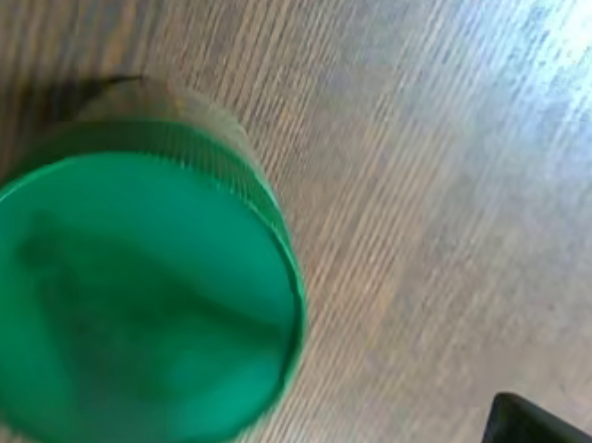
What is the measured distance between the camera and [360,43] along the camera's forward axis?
17.3 centimetres

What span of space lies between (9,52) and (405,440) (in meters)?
0.196

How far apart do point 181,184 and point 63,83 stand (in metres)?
0.089

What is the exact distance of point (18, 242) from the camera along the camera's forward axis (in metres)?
0.091

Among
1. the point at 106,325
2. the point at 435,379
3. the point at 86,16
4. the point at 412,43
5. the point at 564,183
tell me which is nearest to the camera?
the point at 106,325

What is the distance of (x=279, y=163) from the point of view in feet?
0.597

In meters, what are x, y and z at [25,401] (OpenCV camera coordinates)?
(-0.051, 0.034, 0.102)

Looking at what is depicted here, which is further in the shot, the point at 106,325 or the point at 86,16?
the point at 86,16

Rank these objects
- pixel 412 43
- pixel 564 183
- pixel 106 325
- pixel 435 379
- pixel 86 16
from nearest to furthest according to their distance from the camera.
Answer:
pixel 106 325, pixel 86 16, pixel 412 43, pixel 564 183, pixel 435 379

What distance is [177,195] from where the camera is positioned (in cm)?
9.4

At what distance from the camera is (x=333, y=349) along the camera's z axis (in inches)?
8.31

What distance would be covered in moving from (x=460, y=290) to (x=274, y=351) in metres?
0.118

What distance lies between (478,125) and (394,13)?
4.4cm

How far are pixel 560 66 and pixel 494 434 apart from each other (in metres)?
0.131

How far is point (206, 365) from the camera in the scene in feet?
0.349

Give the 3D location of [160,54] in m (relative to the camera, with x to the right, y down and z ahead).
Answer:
(-0.039, -0.048, 0.163)

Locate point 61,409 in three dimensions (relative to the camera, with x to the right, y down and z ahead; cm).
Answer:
(-4.4, 3.6, 10.5)

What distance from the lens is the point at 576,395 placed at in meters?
0.237

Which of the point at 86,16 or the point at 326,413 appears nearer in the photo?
the point at 86,16

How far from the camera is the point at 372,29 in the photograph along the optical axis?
6.78 inches

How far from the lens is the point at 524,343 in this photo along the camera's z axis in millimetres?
224

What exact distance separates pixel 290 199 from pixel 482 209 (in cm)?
6.2

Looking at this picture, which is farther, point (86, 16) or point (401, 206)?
point (401, 206)
